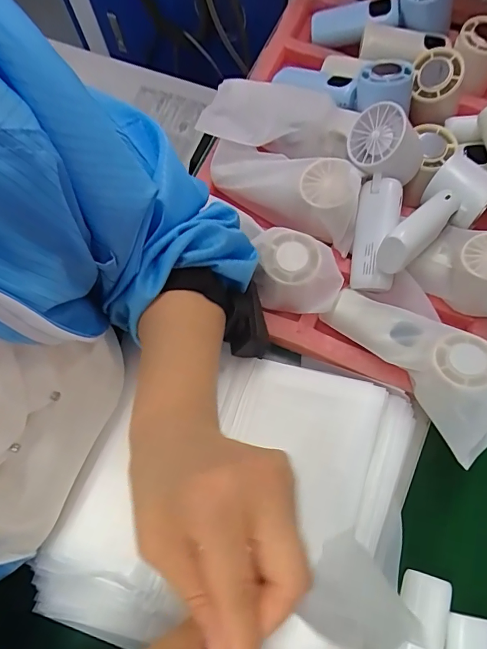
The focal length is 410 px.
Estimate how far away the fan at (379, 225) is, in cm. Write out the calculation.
Opposite edges: (382, 177), (369, 291)
Real size ≈ 10.8 cm
Size in pixels = √((382 - 369)² + (291 - 177)²) = 115 px
Distance = focal length · real size / size in pixels = 410 · 10.8 / 115 = 38.5 cm
